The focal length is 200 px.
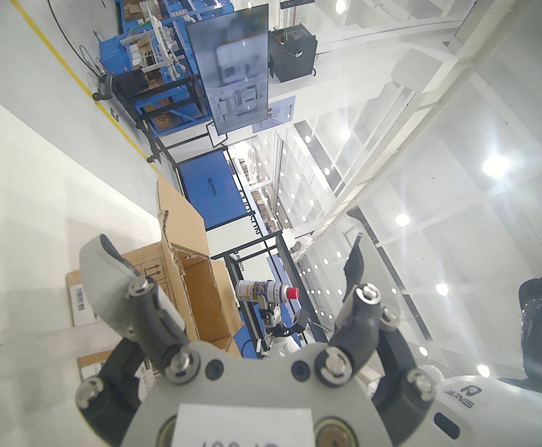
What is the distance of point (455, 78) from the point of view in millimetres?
3595

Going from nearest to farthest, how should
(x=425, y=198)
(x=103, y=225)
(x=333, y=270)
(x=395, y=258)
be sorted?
(x=103, y=225) → (x=425, y=198) → (x=395, y=258) → (x=333, y=270)

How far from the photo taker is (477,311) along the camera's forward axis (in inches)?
143.97

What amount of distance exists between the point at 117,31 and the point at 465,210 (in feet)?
24.081

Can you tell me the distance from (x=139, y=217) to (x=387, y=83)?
17.717ft

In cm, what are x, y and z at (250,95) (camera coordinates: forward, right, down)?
(263.3, -10.7, -173.7)

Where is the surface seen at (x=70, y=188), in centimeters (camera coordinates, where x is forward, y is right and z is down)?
(36.1, -35.4, -7.3)

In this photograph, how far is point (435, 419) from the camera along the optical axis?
341 mm

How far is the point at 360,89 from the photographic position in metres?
3.760

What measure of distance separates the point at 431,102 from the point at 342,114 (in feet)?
5.861

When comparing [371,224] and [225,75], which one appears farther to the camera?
[371,224]

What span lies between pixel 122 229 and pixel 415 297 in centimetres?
611.0

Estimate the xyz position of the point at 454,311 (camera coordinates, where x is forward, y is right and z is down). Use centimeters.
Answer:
(403.2, 418.3, 180.3)

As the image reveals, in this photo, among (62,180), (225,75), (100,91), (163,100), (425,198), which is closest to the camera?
(62,180)

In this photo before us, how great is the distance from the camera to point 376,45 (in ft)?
10.721

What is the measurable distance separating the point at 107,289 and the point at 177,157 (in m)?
4.263

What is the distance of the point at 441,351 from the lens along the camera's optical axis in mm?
4245

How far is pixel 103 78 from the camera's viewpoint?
6.394 ft

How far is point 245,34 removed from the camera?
1.939 m

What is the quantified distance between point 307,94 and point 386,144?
2095 millimetres

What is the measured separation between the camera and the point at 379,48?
324.9cm

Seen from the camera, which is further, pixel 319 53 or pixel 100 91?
pixel 319 53
